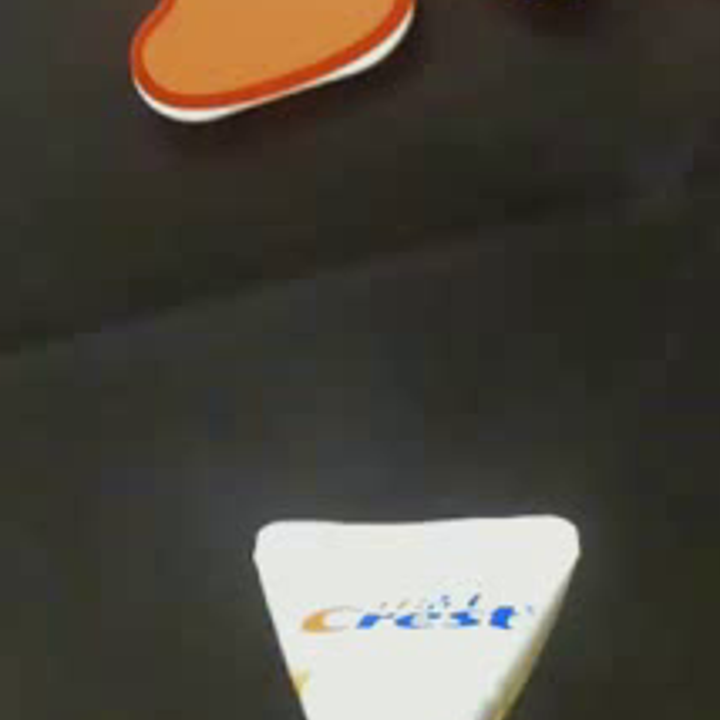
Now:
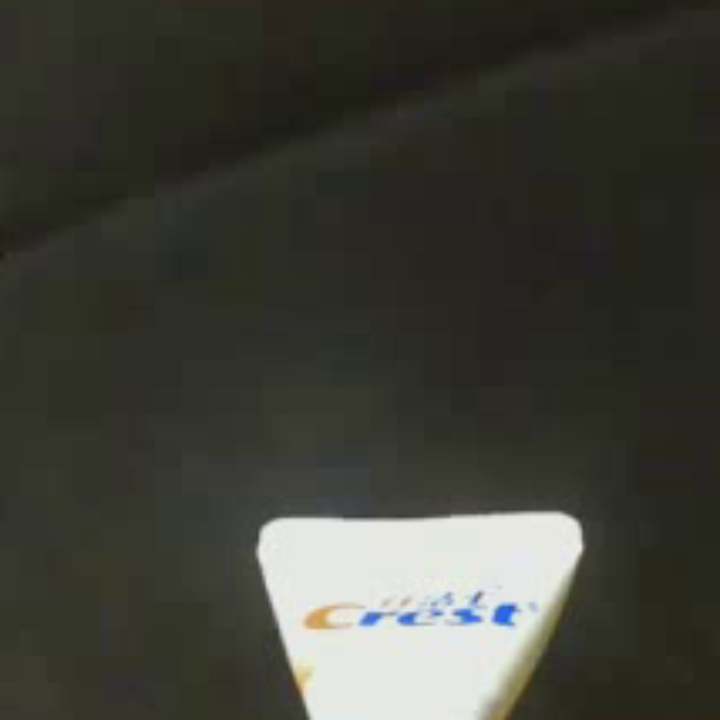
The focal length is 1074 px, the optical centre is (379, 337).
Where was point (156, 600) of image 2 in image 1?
[94, 629]
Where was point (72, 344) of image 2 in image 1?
[34, 432]
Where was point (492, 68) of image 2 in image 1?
[355, 260]
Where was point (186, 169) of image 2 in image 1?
[124, 311]
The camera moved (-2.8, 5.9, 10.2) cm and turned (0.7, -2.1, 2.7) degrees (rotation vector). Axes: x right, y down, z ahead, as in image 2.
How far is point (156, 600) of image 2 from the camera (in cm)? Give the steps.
Match in image 1: (94, 629)
Lens distortion: too large to triangulate
Depth by eye ≈ 39.5 cm
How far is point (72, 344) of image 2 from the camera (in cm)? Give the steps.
Match in image 1: (34, 432)
Lens distortion: too large to triangulate
Depth by eye ≈ 37.3 cm
